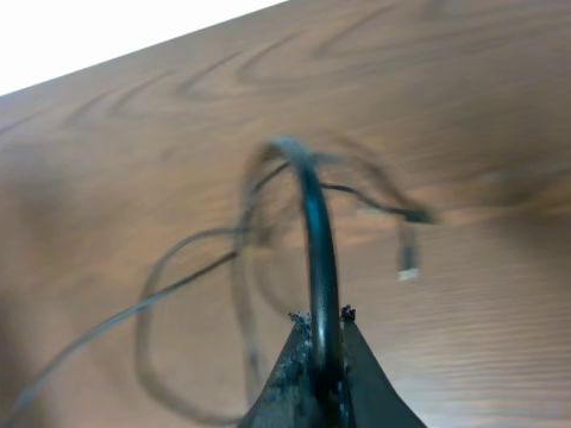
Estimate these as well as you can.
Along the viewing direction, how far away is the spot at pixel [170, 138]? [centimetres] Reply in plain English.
Somewhere near 52.2 centimeters.
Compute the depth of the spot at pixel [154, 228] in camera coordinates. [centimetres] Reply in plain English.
About 48.4 centimeters from the camera.
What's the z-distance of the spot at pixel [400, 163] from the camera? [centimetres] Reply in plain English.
Roughly 39.2 centimeters from the viewpoint.
